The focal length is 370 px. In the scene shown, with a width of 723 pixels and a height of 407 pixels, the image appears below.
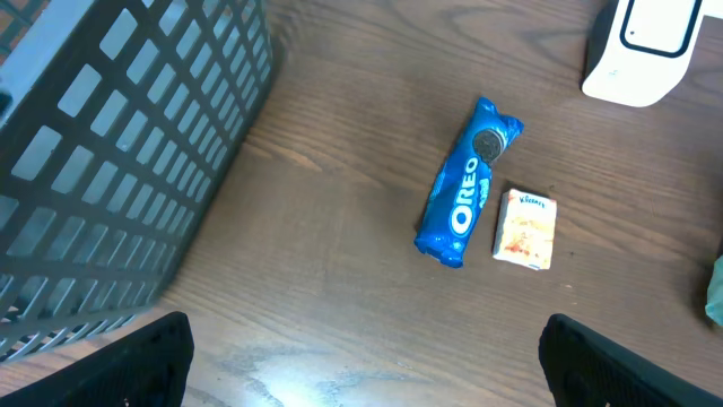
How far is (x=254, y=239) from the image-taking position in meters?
0.403

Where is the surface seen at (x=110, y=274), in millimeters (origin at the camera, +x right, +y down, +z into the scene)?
(-186, 51, 266)

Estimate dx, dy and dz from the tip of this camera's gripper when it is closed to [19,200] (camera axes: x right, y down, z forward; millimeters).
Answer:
(-161, -36, 75)

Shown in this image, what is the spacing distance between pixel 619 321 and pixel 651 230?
0.365 feet

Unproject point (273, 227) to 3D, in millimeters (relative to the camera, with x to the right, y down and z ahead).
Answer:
(-100, 26, 407)

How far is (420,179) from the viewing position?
422mm

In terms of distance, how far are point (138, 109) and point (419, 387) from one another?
33.9cm

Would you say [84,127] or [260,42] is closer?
[84,127]

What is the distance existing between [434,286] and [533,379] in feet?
0.434

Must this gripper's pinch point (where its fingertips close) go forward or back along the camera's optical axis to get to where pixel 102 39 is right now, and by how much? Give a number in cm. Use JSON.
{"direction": "forward", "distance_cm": 8.4}

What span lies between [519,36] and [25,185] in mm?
516

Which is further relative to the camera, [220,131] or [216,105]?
[220,131]

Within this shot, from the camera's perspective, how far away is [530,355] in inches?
14.59

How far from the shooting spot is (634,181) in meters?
0.421

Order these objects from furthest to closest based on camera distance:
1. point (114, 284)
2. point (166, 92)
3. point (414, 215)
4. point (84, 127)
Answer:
1. point (414, 215)
2. point (114, 284)
3. point (166, 92)
4. point (84, 127)

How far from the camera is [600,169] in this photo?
1.394 feet

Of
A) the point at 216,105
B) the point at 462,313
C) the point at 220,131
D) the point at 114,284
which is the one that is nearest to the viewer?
the point at 114,284

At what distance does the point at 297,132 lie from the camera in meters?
0.437

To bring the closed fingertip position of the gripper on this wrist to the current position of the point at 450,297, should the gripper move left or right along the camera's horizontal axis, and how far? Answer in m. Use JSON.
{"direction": "right", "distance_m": 0.091}

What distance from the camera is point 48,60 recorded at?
0.157m

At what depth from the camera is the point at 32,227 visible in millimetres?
184

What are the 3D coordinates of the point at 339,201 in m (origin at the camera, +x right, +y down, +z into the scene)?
(-0.028, -0.003, 0.415)

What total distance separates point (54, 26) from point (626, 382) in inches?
9.28

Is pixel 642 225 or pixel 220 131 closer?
pixel 220 131

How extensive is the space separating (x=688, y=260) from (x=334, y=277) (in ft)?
1.265

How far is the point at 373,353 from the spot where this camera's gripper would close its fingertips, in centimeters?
30.0

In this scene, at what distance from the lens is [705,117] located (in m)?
0.443
